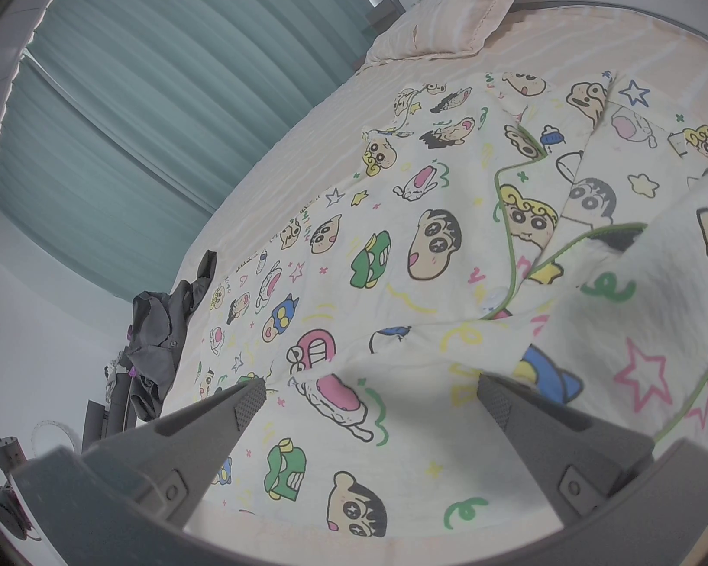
Operator: From where the camera sits, does point (170, 331) lie nearer than point (405, 200)? Return JSON.
Robot: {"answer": false}
Operator: What's the camera's distance to point (473, 200)? Measure in mm. Return JSON.
Robot: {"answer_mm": 131}
Operator: How far apart are point (170, 331) and point (463, 467) in real space, point to point? Measure in mm. Return JSON.
Robot: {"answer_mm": 610}
Operator: Camera-to-point (379, 476) range? Measure in mm. Return JSON.
Robot: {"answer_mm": 91}
Operator: Say the depth of point (325, 222). Measure in mm. Return JSON.
Robot: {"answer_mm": 248}
Operator: I'd like the distance from the camera to point (463, 467). Measure in mm. Return JSON.
Robot: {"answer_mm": 73}
Operator: how far away is point (205, 371) from the camera in this shot
Measure in mm. Return JSON.
Robot: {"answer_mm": 294}
